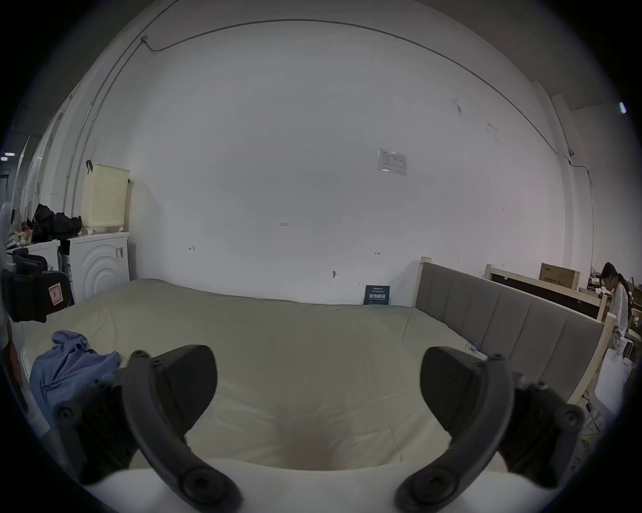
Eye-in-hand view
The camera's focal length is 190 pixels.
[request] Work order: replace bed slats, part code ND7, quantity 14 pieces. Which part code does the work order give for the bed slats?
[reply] ND7
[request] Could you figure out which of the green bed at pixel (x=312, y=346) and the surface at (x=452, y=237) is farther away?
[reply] The surface at (x=452, y=237)
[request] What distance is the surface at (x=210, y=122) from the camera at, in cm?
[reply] 98.8 cm
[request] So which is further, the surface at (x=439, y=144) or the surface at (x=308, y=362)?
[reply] The surface at (x=439, y=144)
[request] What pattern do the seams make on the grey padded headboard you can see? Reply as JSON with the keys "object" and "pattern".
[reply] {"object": "headboard", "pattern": "lines dividing it into panels"}
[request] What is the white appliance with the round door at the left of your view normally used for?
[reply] Washing or drying clothes
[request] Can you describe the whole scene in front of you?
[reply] A bed with a pale greenish sheet stands against a large white wall, with a crumpled blue cloth on its left side and a padded grey headboard on the right. At the left are white appliances with a cream-coloured basket and a dark item on top, and there is clutter and a cardboard box at the right. Two dark gripper fingers reach in from the bottom of the view.
